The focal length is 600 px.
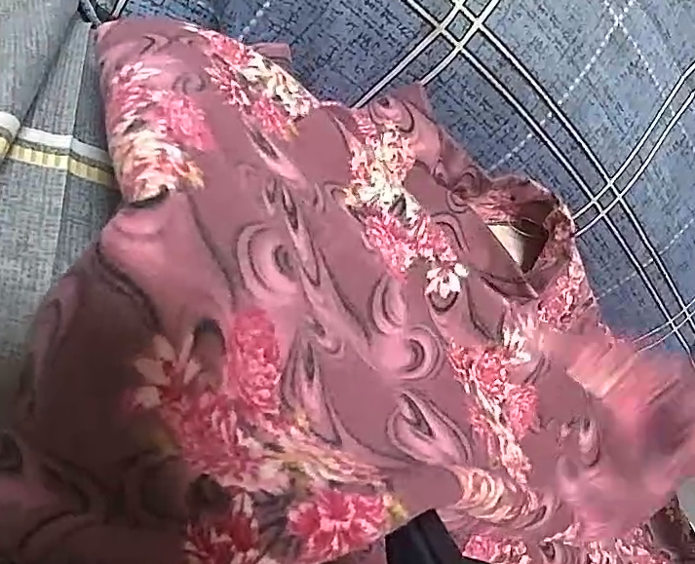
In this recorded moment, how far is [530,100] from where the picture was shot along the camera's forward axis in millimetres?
302

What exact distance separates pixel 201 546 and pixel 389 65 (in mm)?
240

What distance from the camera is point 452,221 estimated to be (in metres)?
0.287

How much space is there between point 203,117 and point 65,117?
0.045 metres

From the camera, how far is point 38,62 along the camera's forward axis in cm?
16.7

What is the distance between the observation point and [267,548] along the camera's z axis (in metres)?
0.092

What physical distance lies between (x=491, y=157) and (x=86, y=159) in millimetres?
223

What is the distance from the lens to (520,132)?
313mm

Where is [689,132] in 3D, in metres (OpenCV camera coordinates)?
(0.227, -0.101, 0.340)

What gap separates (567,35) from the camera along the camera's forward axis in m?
0.286

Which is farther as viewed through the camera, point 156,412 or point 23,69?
point 23,69

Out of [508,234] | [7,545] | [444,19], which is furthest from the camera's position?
[508,234]

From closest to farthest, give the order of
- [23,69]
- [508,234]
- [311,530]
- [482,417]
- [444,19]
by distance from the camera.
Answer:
[311,530] → [23,69] → [482,417] → [444,19] → [508,234]

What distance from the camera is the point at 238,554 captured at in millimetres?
91

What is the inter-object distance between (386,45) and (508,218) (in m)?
0.112

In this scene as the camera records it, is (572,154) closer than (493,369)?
No

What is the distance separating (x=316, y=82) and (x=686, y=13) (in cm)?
23.4

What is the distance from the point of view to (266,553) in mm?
92

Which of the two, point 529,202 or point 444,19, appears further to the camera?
point 529,202

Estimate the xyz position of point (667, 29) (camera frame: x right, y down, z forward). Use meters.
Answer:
(0.195, -0.151, 0.297)

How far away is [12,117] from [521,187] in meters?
0.254

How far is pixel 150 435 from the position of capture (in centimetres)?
9.6

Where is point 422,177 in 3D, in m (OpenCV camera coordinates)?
(0.037, -0.050, 0.284)
